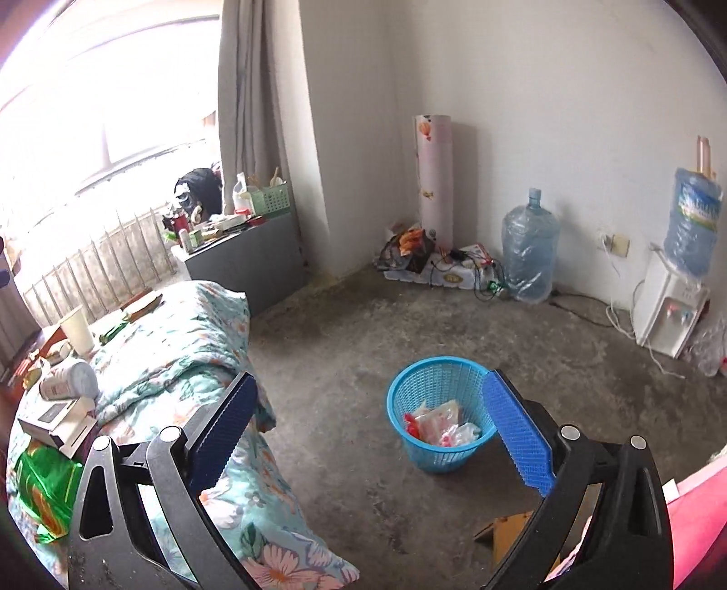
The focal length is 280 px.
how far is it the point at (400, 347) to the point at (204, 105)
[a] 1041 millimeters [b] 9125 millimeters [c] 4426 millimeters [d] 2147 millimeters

d

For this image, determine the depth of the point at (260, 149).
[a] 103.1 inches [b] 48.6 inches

b

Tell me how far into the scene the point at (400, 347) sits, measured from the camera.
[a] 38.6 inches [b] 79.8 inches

a

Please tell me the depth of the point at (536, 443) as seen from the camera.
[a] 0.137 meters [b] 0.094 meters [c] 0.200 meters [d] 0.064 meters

d

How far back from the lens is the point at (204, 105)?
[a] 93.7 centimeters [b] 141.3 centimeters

b

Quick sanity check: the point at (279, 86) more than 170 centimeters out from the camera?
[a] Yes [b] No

b

